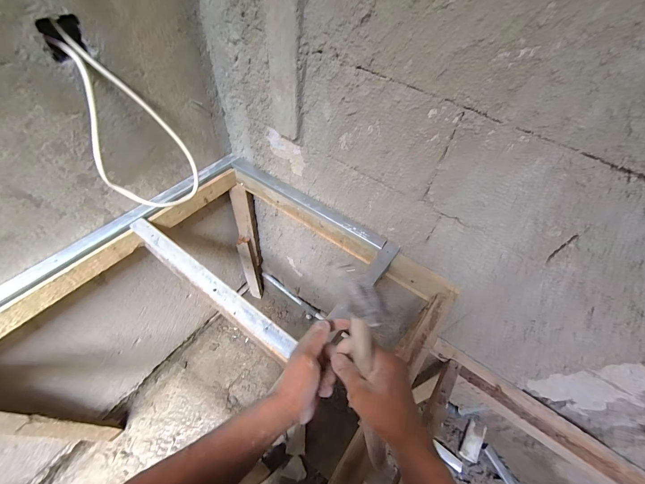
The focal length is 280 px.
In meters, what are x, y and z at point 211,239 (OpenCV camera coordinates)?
(-0.407, -0.011, 1.040)

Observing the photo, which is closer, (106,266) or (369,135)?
(369,135)

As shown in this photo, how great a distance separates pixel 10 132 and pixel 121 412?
4.052ft

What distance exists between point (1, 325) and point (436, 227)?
3.040ft

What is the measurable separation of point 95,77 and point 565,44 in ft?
2.412

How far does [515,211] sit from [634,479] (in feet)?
2.457

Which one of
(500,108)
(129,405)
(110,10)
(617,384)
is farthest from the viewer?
(129,405)

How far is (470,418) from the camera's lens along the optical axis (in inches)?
44.05

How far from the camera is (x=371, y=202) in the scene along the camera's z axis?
2.221 ft

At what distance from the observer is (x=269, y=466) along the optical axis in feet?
3.650

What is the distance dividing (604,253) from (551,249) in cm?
6.7

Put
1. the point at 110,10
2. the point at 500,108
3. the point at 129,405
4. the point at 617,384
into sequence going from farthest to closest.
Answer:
the point at 129,405
the point at 617,384
the point at 110,10
the point at 500,108

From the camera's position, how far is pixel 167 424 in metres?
1.229

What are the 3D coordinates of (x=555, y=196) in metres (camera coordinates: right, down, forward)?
(0.357, -0.070, 0.432)

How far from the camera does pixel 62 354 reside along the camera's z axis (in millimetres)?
762

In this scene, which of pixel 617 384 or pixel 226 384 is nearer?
pixel 617 384

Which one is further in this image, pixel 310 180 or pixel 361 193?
pixel 310 180

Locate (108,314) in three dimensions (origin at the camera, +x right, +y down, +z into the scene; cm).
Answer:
(-63.0, 21.3, 83.0)

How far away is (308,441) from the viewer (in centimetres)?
114.1

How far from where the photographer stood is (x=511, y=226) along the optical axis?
0.511 meters

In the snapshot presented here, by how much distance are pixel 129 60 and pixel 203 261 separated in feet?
2.219

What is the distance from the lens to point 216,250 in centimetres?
109.6

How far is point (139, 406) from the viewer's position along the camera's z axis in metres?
1.243
